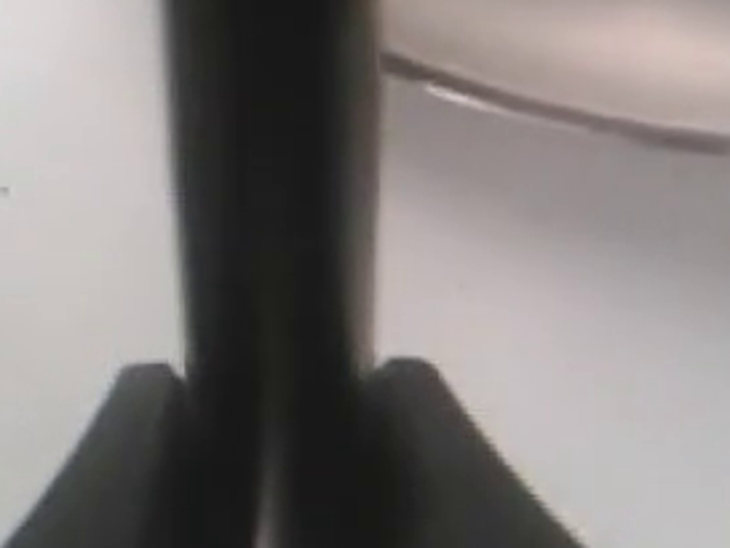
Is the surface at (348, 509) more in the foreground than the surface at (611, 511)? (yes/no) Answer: yes
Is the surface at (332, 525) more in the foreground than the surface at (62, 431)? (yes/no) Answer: yes
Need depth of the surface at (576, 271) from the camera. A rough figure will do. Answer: 0.18 metres
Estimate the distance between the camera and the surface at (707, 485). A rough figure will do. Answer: 0.19 metres
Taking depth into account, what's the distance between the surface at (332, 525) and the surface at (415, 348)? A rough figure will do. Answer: 0.10 metres
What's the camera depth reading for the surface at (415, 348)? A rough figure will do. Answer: 0.19 metres
